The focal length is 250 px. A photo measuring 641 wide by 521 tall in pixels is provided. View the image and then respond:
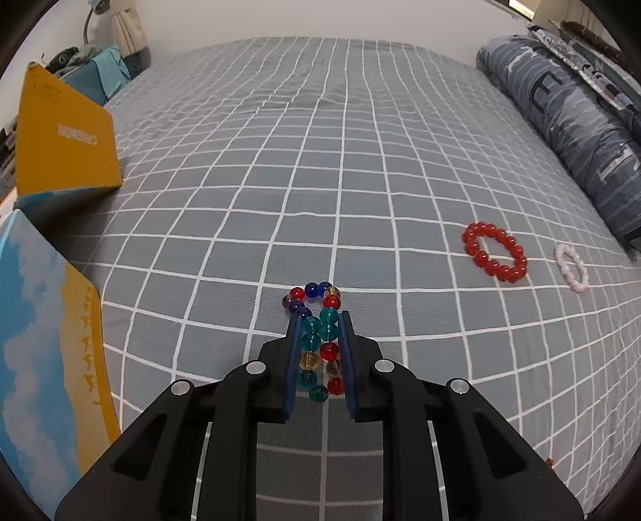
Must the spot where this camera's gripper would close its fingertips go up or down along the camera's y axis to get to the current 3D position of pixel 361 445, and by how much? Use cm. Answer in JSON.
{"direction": "down", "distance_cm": 7.1}

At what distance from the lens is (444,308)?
0.163 metres

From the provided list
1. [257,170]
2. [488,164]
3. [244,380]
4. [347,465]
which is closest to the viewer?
[244,380]

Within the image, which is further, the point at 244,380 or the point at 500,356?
the point at 500,356

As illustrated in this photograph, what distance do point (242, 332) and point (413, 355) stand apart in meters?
0.113

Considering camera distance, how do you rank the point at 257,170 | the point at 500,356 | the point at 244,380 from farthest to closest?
the point at 257,170, the point at 500,356, the point at 244,380

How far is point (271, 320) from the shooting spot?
0.516ft

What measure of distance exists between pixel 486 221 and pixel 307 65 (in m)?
0.624

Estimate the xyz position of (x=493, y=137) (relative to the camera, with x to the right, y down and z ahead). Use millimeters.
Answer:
(367, -264, 369)

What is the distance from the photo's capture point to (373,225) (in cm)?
20.8

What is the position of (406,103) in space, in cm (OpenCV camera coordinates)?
(18.0, -32.7, 40.6)

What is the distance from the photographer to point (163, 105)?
422mm

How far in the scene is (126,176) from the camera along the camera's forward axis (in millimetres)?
260

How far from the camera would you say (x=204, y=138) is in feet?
1.003

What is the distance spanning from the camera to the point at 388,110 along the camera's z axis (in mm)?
376

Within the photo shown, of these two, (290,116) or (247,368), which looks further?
(290,116)

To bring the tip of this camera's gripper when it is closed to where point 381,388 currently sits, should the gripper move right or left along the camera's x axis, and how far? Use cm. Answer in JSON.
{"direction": "right", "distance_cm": 2.0}

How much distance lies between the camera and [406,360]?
0.142 m

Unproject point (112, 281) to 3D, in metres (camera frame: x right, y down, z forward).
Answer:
(-0.186, 0.017, 0.165)

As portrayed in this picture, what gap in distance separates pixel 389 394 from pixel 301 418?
0.082 m

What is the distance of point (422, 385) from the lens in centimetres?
6.5

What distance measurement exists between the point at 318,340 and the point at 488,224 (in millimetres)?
216

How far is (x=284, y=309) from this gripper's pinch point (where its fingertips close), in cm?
3.9

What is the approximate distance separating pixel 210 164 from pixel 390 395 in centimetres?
29.6

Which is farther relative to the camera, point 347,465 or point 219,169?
point 219,169

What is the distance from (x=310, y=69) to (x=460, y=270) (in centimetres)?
63.0

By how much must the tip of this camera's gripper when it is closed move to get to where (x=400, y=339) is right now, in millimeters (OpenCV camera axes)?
(54, 15, 20)
